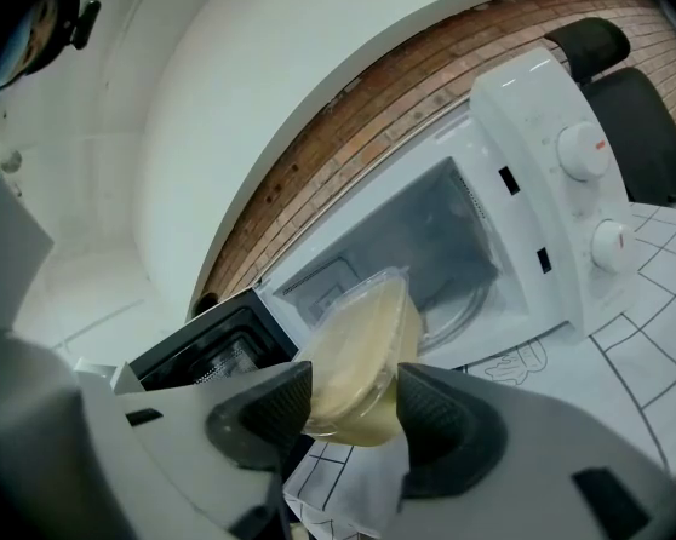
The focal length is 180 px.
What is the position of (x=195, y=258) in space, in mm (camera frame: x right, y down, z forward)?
(-914, -78, 1022)

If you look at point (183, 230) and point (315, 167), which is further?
point (183, 230)

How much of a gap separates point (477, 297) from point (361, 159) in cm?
56.1

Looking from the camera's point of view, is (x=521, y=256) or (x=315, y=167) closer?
(x=521, y=256)

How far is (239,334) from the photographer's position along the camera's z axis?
22.9 cm

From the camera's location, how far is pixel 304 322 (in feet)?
0.950

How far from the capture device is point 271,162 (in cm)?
65.0

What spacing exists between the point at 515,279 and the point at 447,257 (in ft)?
0.768

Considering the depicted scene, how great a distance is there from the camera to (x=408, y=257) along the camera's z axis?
0.411 meters

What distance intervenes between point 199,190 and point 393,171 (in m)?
1.054

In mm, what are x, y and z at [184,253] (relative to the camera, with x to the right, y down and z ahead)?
(-1079, -120, 1090)

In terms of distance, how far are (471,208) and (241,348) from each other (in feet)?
1.113

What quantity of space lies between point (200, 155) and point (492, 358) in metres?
1.237

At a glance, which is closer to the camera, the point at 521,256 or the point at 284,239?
the point at 521,256

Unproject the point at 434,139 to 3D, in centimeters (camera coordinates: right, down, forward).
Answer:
(7.8, -11.0, 12.2)

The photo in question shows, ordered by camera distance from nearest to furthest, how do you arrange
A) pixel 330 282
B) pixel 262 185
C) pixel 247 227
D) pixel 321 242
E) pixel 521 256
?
pixel 521 256 → pixel 321 242 → pixel 330 282 → pixel 262 185 → pixel 247 227

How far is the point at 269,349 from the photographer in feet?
0.807

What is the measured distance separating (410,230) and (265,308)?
0.339 m

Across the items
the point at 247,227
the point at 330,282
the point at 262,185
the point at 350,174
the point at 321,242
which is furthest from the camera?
the point at 247,227

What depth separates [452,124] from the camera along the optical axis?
0.110 metres

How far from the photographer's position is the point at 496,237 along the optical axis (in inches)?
5.21

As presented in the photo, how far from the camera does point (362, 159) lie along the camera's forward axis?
56.4 cm

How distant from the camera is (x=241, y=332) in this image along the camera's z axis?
23.2cm
